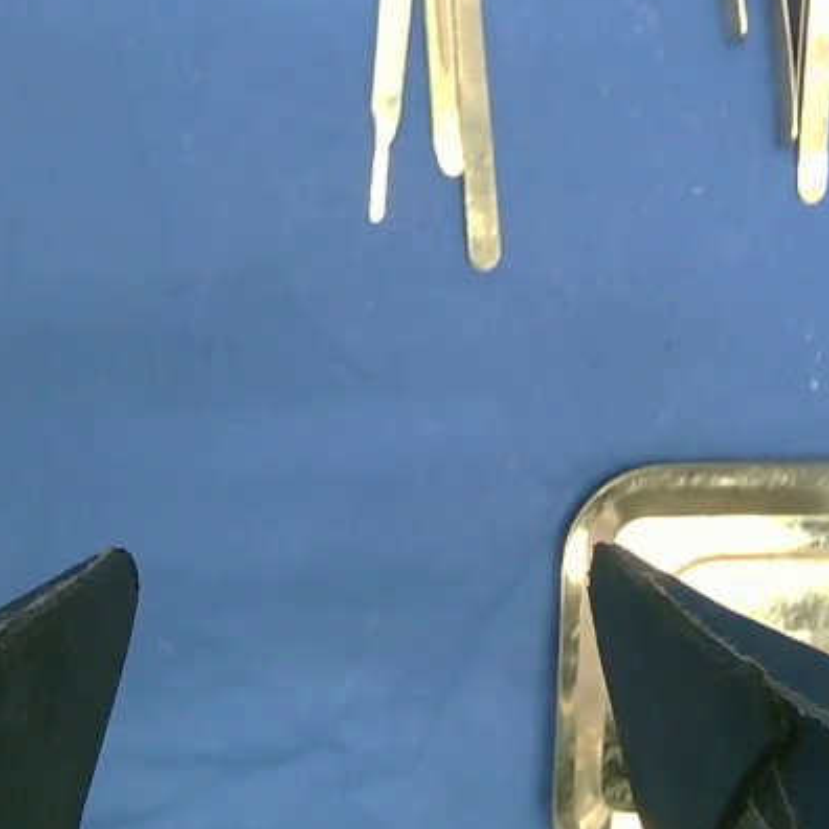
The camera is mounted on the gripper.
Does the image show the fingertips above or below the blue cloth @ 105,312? below
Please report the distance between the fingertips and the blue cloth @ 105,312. roughly 166 millimeters
